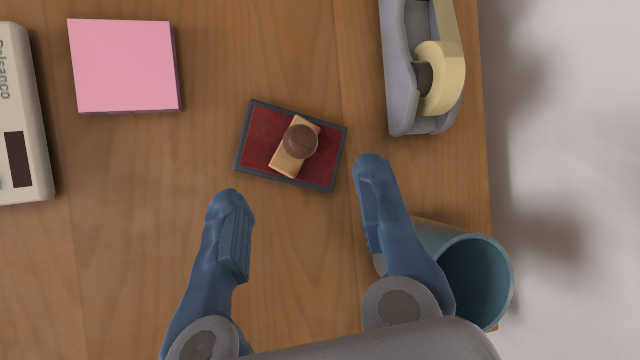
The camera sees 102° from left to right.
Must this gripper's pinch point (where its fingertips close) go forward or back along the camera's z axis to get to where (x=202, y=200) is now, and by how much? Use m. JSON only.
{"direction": "forward", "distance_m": 0.121}

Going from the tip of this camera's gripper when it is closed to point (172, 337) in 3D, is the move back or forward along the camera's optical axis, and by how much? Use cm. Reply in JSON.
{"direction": "back", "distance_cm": 5.2}

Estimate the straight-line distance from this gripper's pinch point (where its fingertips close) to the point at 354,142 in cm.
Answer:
16.5

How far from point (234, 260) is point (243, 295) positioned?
7.42 inches

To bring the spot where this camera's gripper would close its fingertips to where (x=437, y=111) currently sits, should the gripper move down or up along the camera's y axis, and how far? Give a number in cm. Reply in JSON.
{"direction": "up", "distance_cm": 6.9}

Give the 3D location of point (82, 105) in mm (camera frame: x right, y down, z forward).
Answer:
(-195, -61, 214)

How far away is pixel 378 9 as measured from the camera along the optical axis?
27.8 centimetres

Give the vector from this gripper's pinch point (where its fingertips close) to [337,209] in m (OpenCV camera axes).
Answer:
(0.027, 0.025, 0.149)

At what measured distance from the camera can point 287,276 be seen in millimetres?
262

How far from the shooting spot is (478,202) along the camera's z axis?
1.012 feet

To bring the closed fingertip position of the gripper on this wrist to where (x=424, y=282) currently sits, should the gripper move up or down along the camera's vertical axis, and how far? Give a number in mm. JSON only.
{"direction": "down", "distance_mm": 20}

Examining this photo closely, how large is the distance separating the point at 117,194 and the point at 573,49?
447mm

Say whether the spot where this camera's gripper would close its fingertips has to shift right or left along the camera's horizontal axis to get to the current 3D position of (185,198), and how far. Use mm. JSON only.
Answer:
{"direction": "left", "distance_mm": 116}

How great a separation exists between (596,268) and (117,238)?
448mm

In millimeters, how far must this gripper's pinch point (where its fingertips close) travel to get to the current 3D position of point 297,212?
144

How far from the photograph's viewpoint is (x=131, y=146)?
0.231m

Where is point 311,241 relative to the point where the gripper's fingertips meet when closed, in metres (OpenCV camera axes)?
(0.000, 0.058, 0.144)

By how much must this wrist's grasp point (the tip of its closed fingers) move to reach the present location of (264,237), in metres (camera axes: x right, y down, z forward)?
(-0.046, 0.051, 0.134)

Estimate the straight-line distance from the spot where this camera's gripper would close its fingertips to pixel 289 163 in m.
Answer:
0.109

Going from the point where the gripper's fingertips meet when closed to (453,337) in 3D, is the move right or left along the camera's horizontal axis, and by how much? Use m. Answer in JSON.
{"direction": "right", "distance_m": 0.030}
